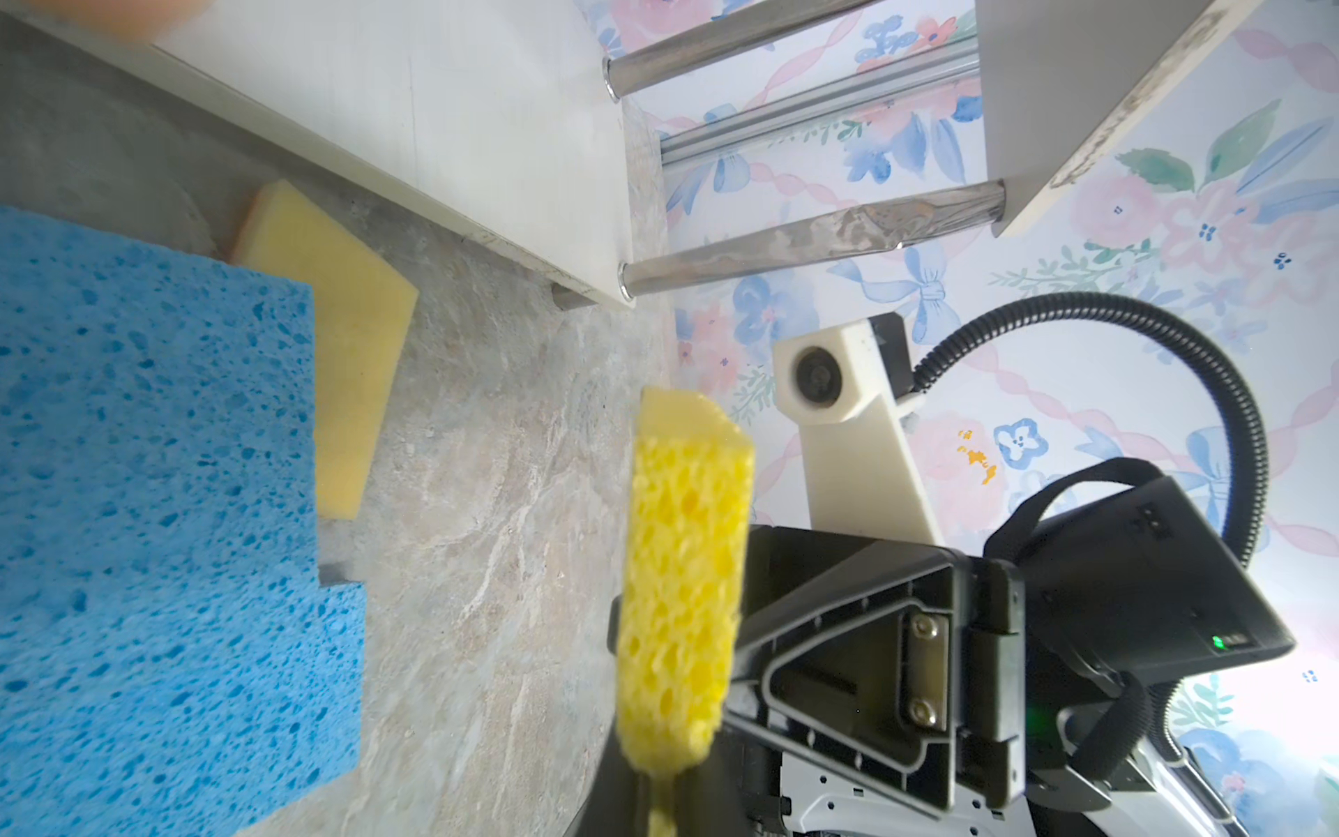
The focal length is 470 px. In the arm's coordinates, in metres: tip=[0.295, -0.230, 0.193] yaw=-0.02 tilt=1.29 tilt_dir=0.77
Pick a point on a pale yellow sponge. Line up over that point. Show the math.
Pale yellow sponge: at (653, 660)
Spot straight below the gripper: (220, 660)
Error right in the image ≈ -0.029 m (measured parallel to the ground, though from here the point appears right of the landing spot)
Error up in the image ≈ 0.011 m
Image right, in the arm's axes = (cos(yaw), sin(yaw)) = (cos(-0.02), sin(-0.02)) = (1.000, -0.020)
Image up, in the arm's axes = (-sin(yaw), cos(yaw)) = (0.020, 1.000)
Move = error right × image right + error up × image up = -0.029 × (1.000, -0.020) + 0.011 × (0.020, 1.000) = (-0.029, 0.012) m
New position = tip + move = (0.295, -0.230) + (-0.029, 0.012) = (0.266, -0.218) m
Distance to move = √((-0.029)² + 0.012²) = 0.031 m
Lined up before moving (within 0.02 m)? 0.031 ≥ 0.02, so no
